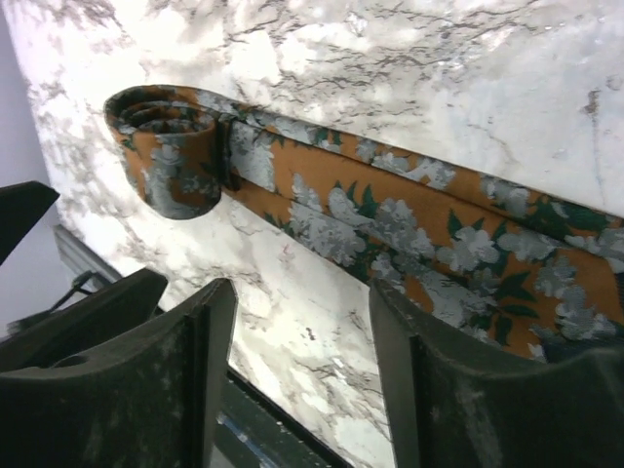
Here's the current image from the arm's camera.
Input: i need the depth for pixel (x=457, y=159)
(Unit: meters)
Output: Roughly 0.154 m.
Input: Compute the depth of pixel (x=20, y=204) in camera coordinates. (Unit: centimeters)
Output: Roughly 18.4 cm.
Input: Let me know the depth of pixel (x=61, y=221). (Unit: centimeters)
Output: Roughly 64.9 cm.
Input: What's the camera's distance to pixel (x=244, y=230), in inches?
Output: Roughly 10.8 in.
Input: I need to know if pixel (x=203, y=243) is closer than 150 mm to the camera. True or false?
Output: False.
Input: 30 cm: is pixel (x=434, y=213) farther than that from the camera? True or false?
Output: False.
